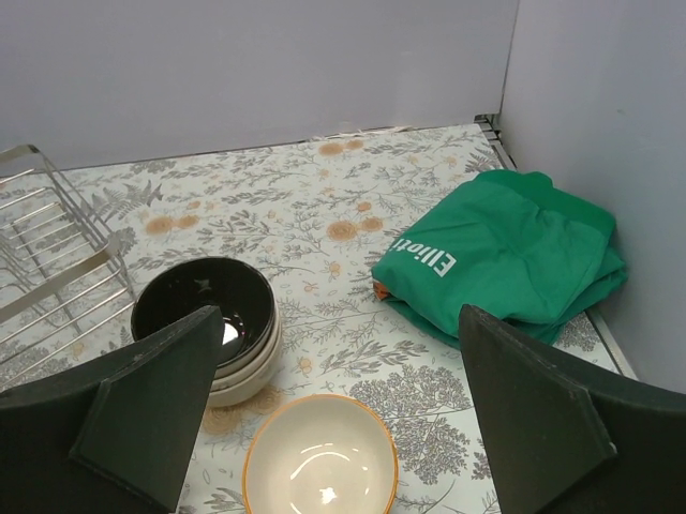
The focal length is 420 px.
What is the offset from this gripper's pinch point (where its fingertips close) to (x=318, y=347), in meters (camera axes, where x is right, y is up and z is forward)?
(-0.024, -0.069, 0.282)

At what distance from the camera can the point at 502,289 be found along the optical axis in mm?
381

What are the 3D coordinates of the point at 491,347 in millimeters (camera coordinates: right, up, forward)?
(41, -24, 117)

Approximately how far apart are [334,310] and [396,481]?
208mm

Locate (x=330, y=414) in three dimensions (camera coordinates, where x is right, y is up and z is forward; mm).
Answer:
(-10, -125, 341)

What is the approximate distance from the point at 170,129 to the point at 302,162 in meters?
0.25

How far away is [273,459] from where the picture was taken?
1.083 feet

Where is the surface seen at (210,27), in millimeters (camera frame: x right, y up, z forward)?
(-195, 344, 611)

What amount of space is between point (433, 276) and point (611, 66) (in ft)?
0.93

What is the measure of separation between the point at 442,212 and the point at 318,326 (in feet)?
0.60

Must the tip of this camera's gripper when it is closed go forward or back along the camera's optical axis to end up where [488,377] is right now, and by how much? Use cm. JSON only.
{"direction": "back", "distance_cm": 3.1}

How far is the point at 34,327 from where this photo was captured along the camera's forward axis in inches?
19.03

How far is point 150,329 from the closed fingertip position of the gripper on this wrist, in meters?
0.25

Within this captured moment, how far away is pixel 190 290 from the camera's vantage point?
37.5cm

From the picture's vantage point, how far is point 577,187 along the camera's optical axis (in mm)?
498

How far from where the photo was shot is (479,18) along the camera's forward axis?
625mm

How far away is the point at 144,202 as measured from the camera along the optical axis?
63.4cm

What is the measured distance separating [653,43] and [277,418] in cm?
45.2

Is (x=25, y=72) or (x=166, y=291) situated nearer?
(x=166, y=291)

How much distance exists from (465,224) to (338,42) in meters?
0.38

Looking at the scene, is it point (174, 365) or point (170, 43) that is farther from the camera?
point (170, 43)

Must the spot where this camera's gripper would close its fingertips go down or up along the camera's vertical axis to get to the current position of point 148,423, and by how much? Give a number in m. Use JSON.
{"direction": "down", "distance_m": 0.017}

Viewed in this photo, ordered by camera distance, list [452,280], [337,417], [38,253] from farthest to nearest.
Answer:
[38,253] > [452,280] > [337,417]

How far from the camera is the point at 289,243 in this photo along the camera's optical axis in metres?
0.54

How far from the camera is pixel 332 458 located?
35.4 centimetres

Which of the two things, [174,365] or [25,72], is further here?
[25,72]

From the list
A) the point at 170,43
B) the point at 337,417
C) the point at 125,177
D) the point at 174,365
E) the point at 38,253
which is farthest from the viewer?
the point at 125,177
